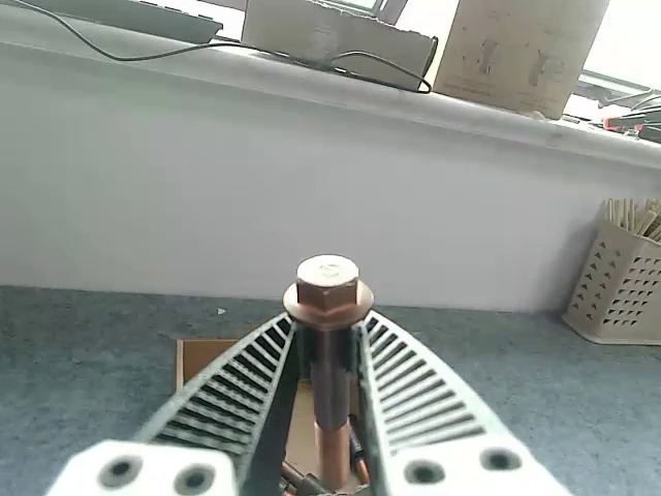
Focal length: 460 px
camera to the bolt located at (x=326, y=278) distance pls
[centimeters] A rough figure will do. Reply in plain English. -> The estimated depth of the bolt located at (x=326, y=278) from the camera is 12 centimeters.
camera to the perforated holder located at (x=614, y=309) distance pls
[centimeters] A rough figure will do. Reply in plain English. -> The estimated depth of the perforated holder located at (x=614, y=309) from the camera is 64 centimeters.
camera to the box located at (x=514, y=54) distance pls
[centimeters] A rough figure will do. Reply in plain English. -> The estimated depth of the box located at (x=514, y=54) from the camera is 57 centimeters.
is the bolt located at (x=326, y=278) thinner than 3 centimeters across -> yes
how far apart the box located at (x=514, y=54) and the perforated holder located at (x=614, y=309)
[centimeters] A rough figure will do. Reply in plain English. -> The distance of the box located at (x=514, y=54) from the perforated holder located at (x=614, y=309) is about 37 centimeters.
